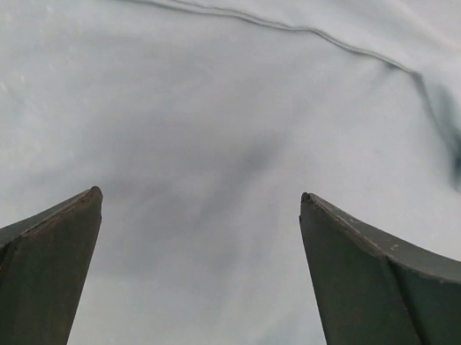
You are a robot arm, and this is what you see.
Along where the gripper points, the separation between its tips and the teal-blue t-shirt at 197,76 is thirteen centimetres.
